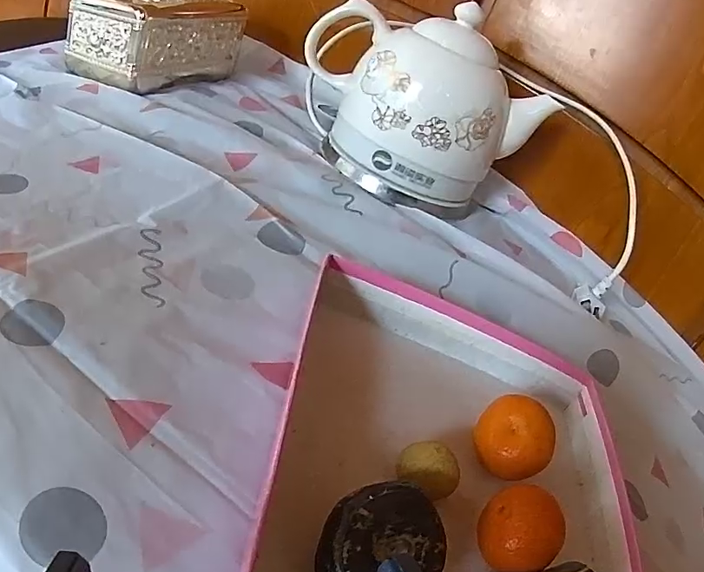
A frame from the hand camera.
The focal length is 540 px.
What is the distance between the camera and the surface at (168, 489)?
The depth is 171 mm.

Estimate the distance between the camera and the surface at (372, 508).
Close to 168 mm.

Give the 3D distance separating the surface at (372, 508) and the surface at (156, 17).
Roughly 470 mm.

Quick one: the surface at (213, 498) nearer the lens than the surface at (550, 411)? True or false?
True

What is the depth value of the surface at (462, 253)?
Depth: 420 mm.

Based on this photo, what's the distance between the surface at (462, 253) and the surface at (16, 385)?
About 332 mm, straight-line.

For this image, is the surface at (156, 17) less than 900 mm away from the camera? True or false?
True

